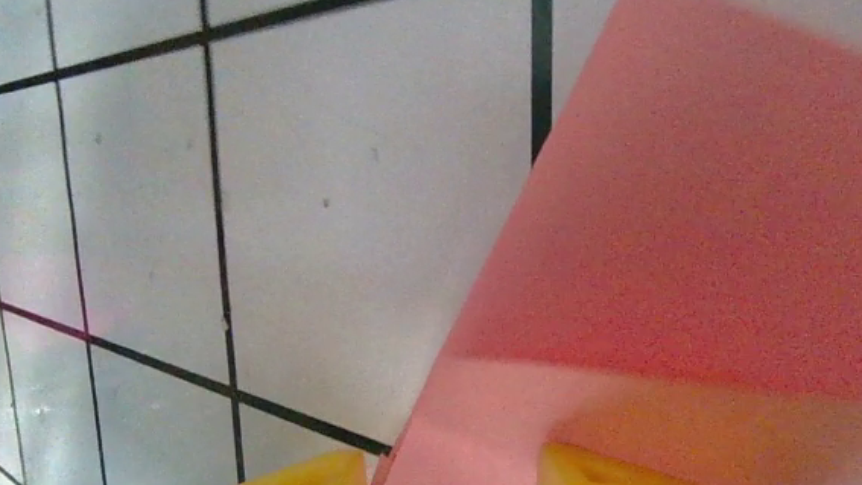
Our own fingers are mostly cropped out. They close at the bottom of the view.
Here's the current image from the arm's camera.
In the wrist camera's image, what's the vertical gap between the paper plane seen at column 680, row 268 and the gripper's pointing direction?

1.2 inches up

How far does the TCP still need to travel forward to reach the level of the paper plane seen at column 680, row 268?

0.4 inches

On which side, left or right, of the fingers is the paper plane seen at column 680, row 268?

right

